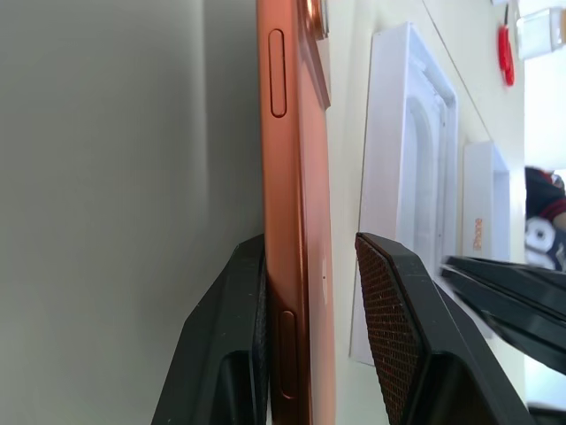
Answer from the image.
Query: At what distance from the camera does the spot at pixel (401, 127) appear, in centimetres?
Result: The depth is 17.9 centimetres.
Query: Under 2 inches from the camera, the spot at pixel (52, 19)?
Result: No.
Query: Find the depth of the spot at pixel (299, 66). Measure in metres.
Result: I'd say 0.071 metres.
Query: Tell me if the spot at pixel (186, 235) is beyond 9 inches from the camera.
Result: No.
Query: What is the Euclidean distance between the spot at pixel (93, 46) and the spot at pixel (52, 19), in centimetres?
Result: approx 0.9 centimetres
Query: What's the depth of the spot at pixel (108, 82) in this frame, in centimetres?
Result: I'd estimate 8.7 centimetres.
